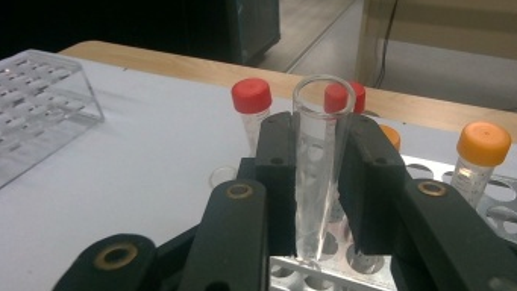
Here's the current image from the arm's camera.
Which side of the orange cap near 485,140, left or right from the camera's view, can a gripper come in from sideways with no risk of bumping the red cap near 250,90?

Right

To touch the red cap near 250,90 and then the orange cap near 485,140, should the gripper travel to the right or left?

Right

